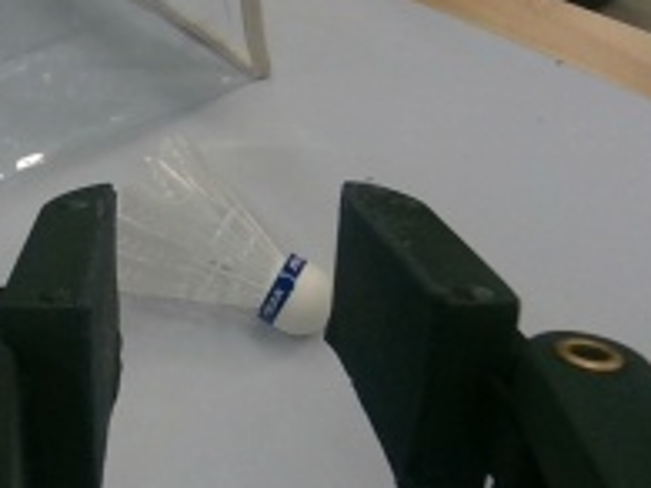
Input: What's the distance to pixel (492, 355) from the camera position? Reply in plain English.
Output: The camera sees pixel (492, 355) at a depth of 8.4 cm.
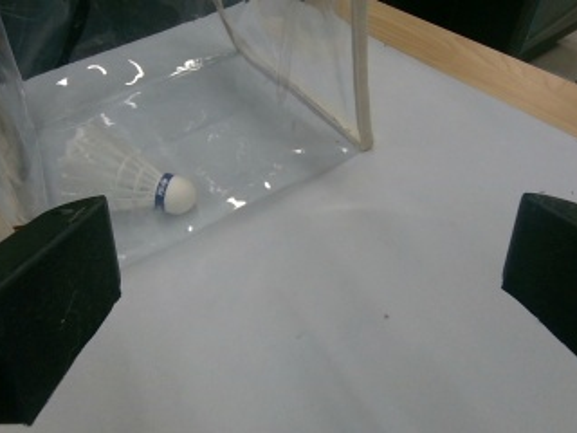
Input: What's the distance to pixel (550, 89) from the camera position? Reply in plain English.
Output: The camera sees pixel (550, 89) at a depth of 36.4 cm.
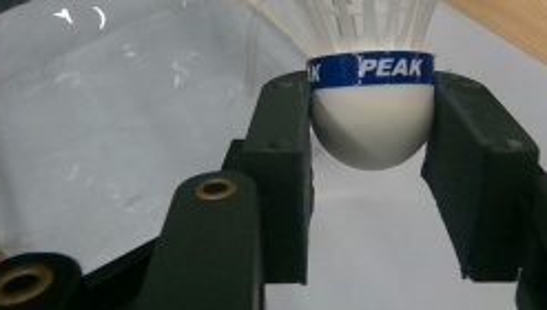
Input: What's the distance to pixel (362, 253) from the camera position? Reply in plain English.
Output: The camera sees pixel (362, 253) at a depth of 26.5 cm.
